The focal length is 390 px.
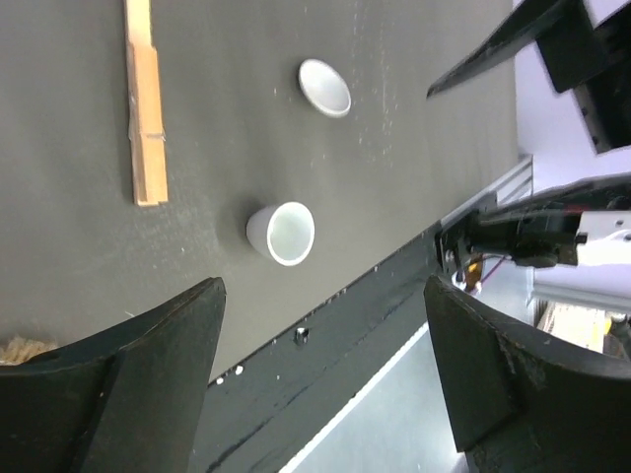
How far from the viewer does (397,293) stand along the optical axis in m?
0.449

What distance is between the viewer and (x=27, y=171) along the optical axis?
0.191 metres

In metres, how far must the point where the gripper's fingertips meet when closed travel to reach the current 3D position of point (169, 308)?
0.060

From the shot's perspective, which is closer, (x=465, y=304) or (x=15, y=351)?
(x=465, y=304)

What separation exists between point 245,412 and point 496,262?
0.525 meters

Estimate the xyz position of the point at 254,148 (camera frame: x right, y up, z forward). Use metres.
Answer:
(-0.049, 0.067, 0.290)

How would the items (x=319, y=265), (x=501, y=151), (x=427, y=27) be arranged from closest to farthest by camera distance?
(x=319, y=265)
(x=427, y=27)
(x=501, y=151)

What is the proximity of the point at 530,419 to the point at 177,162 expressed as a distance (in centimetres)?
23.5

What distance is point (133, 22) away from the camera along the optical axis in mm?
213

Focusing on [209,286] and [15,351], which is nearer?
[209,286]

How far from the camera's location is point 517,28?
0.695 feet

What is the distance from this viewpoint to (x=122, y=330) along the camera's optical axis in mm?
92

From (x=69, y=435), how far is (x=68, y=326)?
179mm

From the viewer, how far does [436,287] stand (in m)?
0.133

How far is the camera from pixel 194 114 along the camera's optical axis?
25.2 centimetres

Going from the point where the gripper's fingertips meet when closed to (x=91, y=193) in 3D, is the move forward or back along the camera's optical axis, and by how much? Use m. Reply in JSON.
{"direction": "forward", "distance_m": 0.064}

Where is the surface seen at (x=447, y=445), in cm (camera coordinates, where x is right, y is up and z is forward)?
(19.6, -32.3, 59.0)

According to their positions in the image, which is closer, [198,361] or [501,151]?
[198,361]

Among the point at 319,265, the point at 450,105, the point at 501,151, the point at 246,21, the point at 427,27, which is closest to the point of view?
the point at 246,21

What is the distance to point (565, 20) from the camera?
0.215 meters

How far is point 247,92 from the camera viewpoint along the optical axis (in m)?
0.280

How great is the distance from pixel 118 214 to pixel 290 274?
14.7 cm

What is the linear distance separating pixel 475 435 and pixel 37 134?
0.230m

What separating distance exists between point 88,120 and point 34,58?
0.115ft

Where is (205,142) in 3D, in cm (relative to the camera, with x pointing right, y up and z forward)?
(-7.8, 6.4, 26.0)

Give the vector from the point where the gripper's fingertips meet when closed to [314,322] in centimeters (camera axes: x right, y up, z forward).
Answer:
(-0.7, -5.9, 20.4)

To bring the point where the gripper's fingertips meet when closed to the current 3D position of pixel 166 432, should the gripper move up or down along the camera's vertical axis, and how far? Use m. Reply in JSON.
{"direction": "down", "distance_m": 0.030}
